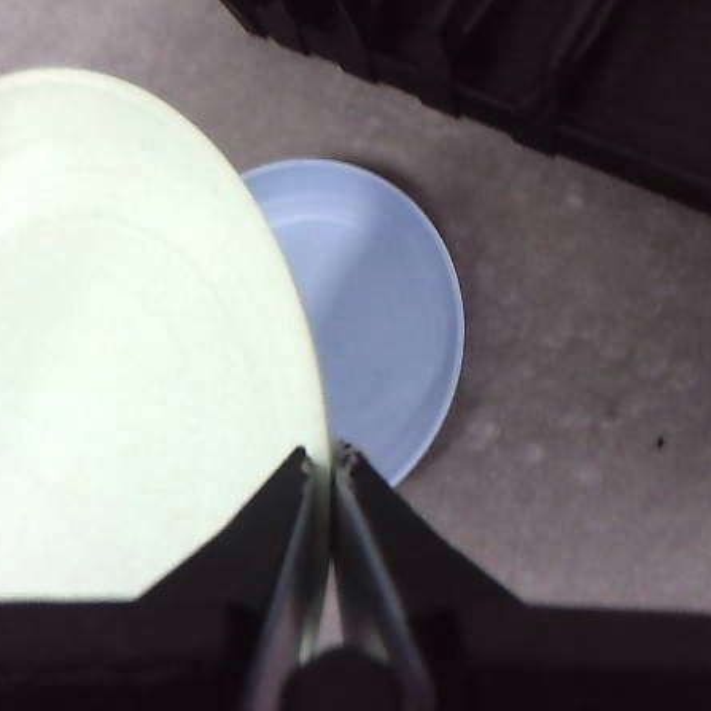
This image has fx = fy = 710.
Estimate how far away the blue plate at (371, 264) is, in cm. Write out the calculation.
True size: about 16.3 cm
Edges: (327, 161), (428, 446)
Apparent size = sqrt((428 - 327)^2 + (446 - 161)^2) = 302 px
Depth = focal length * true size / apparent size = 710 * 16.3 / 302 = 38.3 cm
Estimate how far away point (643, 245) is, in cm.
34.7
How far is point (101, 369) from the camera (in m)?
0.176
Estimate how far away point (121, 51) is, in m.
0.498
